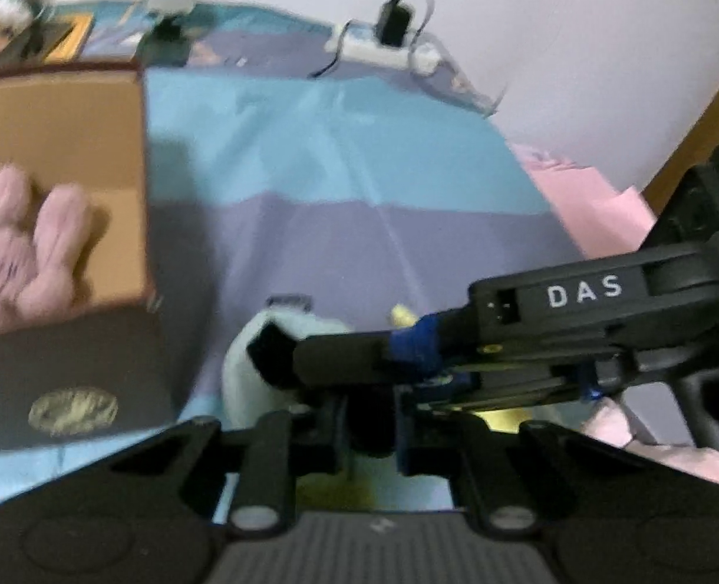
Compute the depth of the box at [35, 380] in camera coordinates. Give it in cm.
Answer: 13.1
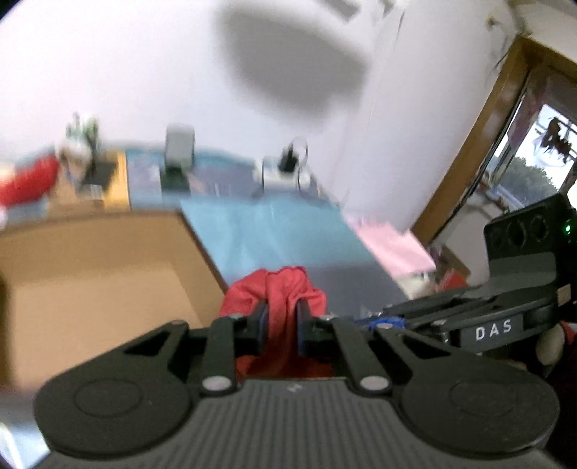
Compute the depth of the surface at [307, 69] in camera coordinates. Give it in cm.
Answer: 65.1
